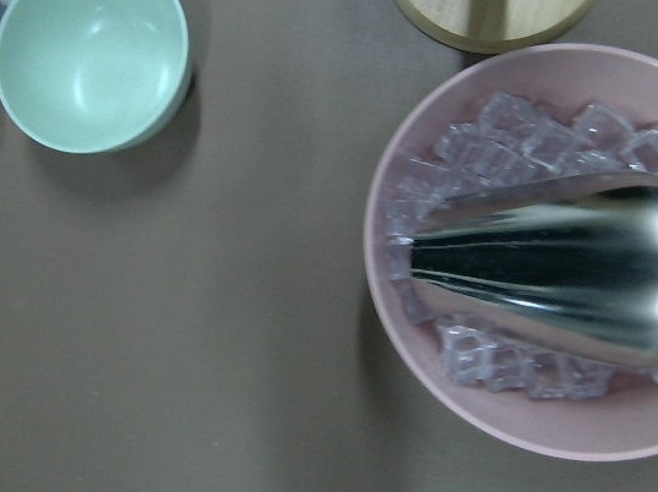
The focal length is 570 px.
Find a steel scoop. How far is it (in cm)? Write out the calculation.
Position in the image: (575, 264)
Edges: (552, 180), (552, 348)
Size in pixels = 348 - 180 = 168 px
Physical size ≈ 8.3 cm
Depth = focal length × physical size / size in pixels = 570 × 8.3 / 168 = 28.2 cm
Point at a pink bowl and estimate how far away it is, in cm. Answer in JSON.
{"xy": [642, 419], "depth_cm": 27.5}
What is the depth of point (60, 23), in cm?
40.2
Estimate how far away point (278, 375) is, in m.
0.378
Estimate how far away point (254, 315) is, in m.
0.385
